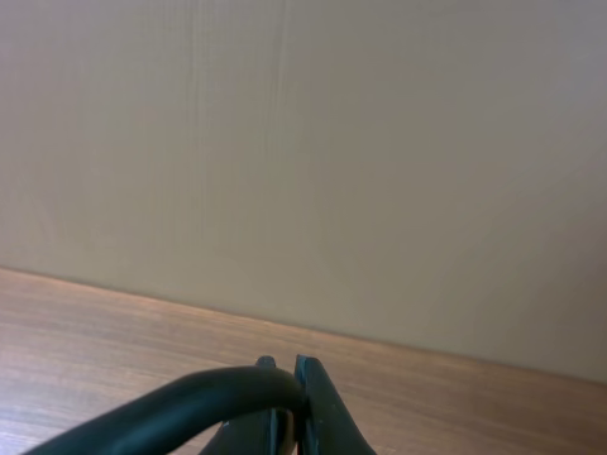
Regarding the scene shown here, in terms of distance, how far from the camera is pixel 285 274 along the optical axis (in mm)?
601

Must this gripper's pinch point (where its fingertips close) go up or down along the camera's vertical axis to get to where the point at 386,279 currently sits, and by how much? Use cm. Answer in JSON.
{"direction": "down", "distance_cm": 3.9}

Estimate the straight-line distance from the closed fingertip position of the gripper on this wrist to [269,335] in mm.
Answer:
546

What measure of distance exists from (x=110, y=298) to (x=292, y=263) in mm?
310

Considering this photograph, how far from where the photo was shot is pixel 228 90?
47.1 centimetres

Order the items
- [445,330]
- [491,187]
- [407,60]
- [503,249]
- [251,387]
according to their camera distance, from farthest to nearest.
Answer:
[445,330] > [503,249] > [491,187] > [407,60] > [251,387]

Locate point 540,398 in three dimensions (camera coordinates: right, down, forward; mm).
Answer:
(330, 239, 578)

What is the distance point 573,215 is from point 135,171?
55.1cm

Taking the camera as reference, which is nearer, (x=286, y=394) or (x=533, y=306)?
(x=286, y=394)

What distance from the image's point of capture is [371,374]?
1.909 feet

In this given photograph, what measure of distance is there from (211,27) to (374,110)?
0.655 feet

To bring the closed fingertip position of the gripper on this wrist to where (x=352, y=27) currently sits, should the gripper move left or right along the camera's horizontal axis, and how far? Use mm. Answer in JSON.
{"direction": "right", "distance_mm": 53}

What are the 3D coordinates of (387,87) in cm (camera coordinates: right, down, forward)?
(9.0, -15.1, 44.4)

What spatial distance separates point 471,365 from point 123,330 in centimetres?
52.0

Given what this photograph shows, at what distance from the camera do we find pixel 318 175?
20.06 inches

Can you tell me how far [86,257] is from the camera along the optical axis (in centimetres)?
64.6

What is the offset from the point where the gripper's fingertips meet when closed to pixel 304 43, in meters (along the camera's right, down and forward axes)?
(0.004, -0.230, 0.338)

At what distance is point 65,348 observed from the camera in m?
0.563

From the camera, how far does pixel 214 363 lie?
1.871ft

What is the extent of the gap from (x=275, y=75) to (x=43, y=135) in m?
0.336

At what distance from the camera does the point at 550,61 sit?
1.339 ft

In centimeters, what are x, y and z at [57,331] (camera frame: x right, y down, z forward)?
(-36.0, 15.3, 58.5)

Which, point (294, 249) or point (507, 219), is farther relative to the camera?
point (294, 249)

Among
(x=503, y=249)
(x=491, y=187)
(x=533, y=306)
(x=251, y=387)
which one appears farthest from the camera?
(x=533, y=306)

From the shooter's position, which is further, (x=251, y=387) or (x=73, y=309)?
(x=73, y=309)

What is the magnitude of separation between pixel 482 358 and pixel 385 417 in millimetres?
199

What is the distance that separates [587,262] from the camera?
20.29 inches
